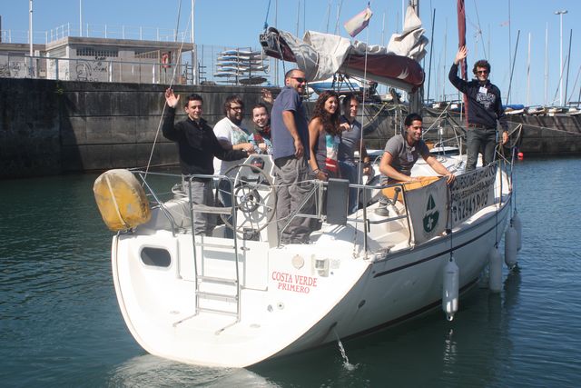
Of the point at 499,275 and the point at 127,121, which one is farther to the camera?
the point at 127,121

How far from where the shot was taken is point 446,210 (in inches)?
286

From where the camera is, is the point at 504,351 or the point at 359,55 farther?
the point at 359,55

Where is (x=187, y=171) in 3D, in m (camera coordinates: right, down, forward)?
(-1.09, -0.24, 7.16)

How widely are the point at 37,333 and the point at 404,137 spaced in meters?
4.80

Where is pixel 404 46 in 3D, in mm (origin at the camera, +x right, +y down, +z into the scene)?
(1869, -2413, 11133)

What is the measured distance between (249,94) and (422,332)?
21.4m

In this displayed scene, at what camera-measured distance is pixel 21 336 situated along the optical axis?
7387 millimetres

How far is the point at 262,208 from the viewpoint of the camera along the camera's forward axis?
7.40 m

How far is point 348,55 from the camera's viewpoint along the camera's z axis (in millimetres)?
9688

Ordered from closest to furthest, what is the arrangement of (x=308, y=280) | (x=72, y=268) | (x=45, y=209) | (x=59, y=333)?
(x=308, y=280)
(x=59, y=333)
(x=72, y=268)
(x=45, y=209)

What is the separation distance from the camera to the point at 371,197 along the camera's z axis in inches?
340

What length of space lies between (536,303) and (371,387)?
3637mm

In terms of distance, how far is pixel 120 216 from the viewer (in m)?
6.68

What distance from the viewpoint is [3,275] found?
10.1m

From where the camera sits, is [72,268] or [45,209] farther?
[45,209]

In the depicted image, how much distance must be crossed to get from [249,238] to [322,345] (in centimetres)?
126

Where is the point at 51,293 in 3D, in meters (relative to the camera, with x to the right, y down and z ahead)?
(-3.23, 1.34, 9.16)

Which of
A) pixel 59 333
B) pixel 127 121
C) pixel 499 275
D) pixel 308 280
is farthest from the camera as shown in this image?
pixel 127 121

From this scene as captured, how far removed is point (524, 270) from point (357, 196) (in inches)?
173

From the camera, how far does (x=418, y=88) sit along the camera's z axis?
11297 millimetres

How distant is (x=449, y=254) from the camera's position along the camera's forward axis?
747cm

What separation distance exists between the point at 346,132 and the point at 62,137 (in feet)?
59.3
